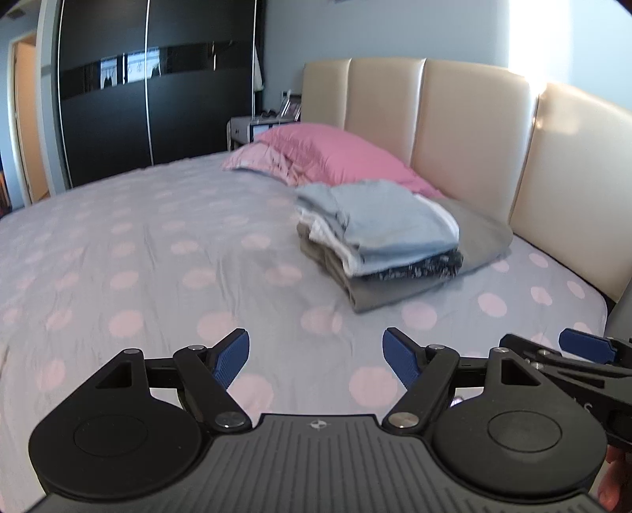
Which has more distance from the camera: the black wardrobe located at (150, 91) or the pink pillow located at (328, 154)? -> the black wardrobe
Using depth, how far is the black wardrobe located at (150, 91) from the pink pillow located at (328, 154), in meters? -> 1.900 metres
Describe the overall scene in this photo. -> A bedroom is seen from a camera mounted above a black gripper with blue pads on its fingertips. A large bed with a polka-dot sheet and a padded cream headboard fills most of the view, with pillows and a stack of folded fabric on it. A dark sliding-door wardrobe stands against the far side of the room.
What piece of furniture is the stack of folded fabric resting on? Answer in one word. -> Bed
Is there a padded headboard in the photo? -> Yes, there is a padded cream-coloured headboard.
